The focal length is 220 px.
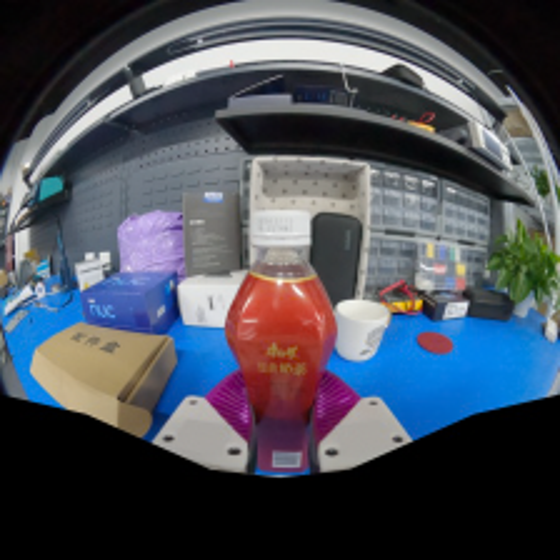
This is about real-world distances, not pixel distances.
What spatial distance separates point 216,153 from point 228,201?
1.006 feet

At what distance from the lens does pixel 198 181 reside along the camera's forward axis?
66.5 centimetres

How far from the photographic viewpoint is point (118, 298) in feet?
1.06

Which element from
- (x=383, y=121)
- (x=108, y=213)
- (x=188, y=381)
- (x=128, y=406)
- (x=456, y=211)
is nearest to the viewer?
(x=128, y=406)

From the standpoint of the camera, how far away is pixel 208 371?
304 millimetres

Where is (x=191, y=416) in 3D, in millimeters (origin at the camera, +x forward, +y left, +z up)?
(76, 40, -61)

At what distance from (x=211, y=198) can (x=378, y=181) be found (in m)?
0.42

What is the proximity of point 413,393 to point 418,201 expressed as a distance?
49.9 centimetres

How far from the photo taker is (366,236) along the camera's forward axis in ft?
1.43

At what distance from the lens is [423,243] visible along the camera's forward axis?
1.606ft

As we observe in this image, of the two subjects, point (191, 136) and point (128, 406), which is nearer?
point (128, 406)

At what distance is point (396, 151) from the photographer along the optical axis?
19.92 inches

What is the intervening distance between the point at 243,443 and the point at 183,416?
0.03 meters

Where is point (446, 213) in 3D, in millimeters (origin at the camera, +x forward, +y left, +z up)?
(492, -496, 196)

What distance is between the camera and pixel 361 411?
8.1cm

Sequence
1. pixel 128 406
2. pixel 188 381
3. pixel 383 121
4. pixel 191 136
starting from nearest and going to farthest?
pixel 128 406 < pixel 188 381 < pixel 383 121 < pixel 191 136

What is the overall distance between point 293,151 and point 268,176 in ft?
0.79

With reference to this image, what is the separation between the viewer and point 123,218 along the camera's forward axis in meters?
0.71

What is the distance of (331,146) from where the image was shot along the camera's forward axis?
0.58m

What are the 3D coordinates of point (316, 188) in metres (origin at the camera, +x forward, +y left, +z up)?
(0.487, -0.083, 0.215)

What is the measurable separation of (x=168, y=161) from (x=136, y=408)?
80.5 centimetres

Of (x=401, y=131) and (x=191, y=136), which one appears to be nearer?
(x=401, y=131)

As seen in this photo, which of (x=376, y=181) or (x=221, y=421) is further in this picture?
(x=376, y=181)
